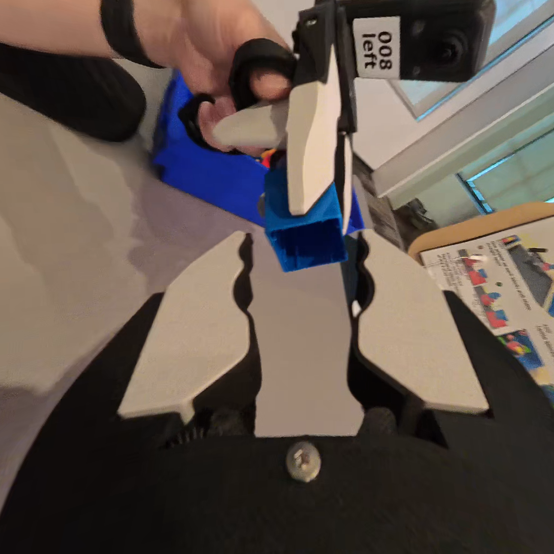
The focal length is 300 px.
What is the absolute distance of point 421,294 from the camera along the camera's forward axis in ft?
0.291

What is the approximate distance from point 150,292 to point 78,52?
0.204m

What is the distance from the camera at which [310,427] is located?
0.363m

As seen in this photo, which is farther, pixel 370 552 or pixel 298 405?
pixel 298 405

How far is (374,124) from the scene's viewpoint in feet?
9.889

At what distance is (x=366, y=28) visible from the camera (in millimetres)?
171

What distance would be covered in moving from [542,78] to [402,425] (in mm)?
3742

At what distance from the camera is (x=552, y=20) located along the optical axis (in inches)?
85.01

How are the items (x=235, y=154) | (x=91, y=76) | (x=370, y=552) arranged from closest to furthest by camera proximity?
1. (x=370, y=552)
2. (x=235, y=154)
3. (x=91, y=76)

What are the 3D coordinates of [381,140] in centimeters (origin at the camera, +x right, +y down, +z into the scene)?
(119.4, -156.1, 318.9)

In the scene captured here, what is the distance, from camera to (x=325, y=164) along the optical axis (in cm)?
12.0

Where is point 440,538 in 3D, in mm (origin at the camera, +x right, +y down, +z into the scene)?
(23, 36, 43)

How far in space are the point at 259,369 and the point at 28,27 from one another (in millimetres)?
312

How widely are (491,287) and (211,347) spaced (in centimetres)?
44.1

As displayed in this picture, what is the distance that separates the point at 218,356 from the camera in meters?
0.076

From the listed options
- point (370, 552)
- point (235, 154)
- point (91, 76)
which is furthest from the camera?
point (91, 76)

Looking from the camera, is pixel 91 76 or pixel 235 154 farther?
pixel 91 76

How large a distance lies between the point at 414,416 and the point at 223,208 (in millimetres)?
381

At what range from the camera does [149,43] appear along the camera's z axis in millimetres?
203

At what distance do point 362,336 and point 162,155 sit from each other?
0.319m

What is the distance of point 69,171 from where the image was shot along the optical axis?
0.972ft

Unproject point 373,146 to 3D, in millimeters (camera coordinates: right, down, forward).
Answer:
(1126, -1520, 3262)

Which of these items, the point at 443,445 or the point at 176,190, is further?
the point at 176,190
